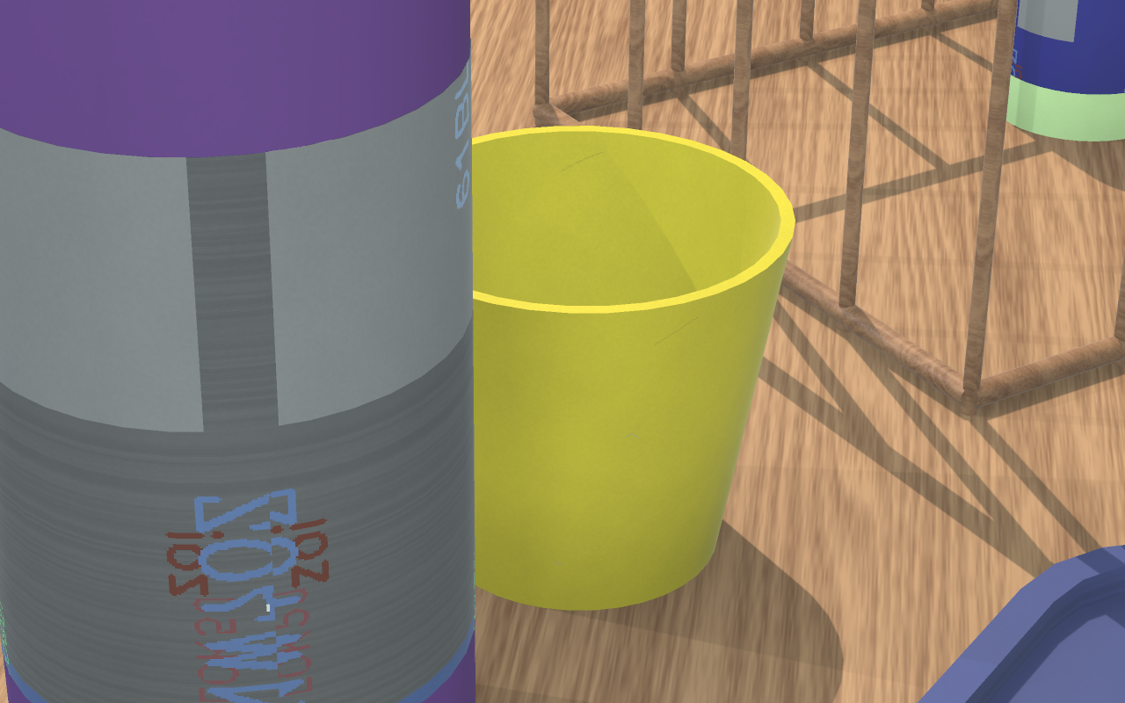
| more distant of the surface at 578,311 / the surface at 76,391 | The surface at 578,311. |
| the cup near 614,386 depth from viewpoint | 0.539 m. |
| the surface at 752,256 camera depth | 0.584 m. |
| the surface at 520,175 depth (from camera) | 0.604 m. |
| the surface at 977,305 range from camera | 0.637 m. |
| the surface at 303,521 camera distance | 0.446 m. |
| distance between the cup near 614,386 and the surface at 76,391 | 0.137 m. |
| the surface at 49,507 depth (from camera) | 0.451 m. |
